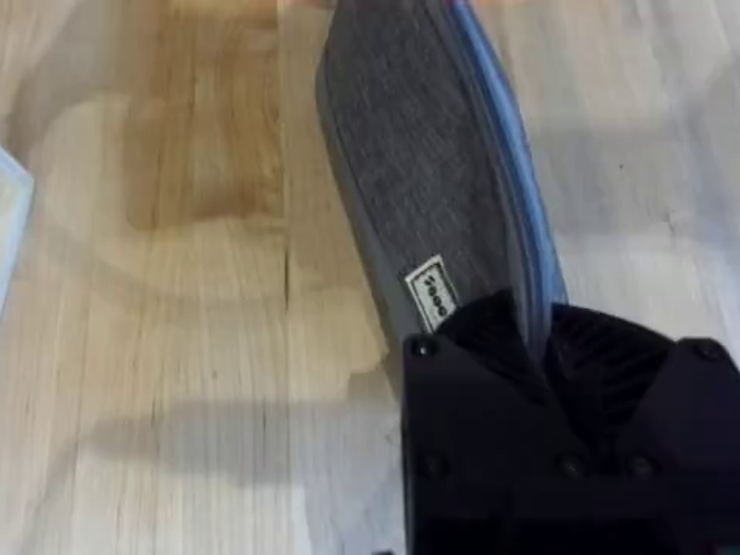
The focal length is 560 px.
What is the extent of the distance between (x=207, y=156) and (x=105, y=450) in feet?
0.497

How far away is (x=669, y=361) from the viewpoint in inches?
5.10

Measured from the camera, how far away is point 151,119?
0.306m

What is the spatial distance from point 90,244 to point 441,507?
245 mm

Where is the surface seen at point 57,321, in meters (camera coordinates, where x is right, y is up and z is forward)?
(-0.145, -0.020, 0.267)

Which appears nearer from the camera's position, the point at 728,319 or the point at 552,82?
the point at 728,319

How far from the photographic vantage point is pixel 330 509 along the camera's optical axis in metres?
0.247

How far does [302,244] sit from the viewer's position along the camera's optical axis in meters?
0.287

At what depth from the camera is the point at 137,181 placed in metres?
0.293

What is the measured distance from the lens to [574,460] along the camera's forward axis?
0.102m

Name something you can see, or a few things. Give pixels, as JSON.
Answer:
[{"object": "bag", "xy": [412, 170]}]

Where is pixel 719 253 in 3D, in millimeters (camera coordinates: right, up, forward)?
(192, 13, 302)

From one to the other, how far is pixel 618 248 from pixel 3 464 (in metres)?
0.311

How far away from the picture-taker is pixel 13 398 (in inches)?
10.02

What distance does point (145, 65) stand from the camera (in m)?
0.317

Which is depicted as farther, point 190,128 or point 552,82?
point 552,82

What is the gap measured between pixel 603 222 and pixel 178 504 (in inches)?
9.98

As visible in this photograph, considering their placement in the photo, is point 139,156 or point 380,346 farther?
point 139,156
